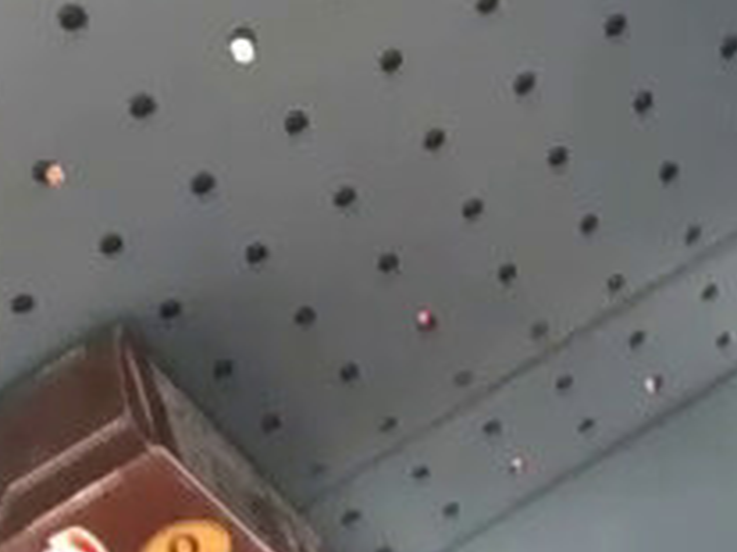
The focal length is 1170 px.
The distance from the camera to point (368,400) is 321 mm.
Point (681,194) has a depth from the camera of 316 mm.
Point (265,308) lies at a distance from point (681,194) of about 117 mm.
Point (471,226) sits 298 mm from the camera.
